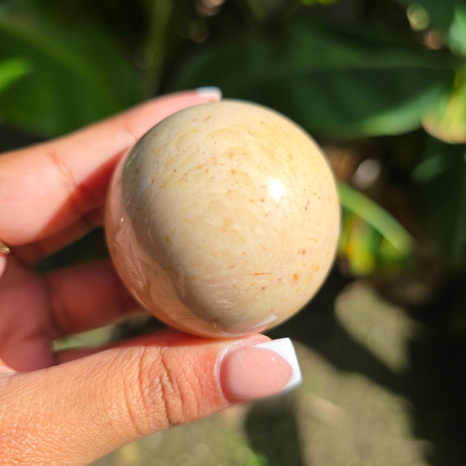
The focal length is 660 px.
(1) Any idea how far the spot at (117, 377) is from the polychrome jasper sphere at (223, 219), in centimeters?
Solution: 5.2 centimetres.
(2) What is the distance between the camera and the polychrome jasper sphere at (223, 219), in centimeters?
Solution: 15.4 centimetres.
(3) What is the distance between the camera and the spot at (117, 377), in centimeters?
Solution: 17.2 centimetres.
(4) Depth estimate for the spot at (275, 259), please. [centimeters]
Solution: 15.8 centimetres.
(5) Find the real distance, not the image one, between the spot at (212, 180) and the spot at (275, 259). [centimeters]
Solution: 2.4 centimetres.
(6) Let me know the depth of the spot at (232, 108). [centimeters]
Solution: 16.9 centimetres.
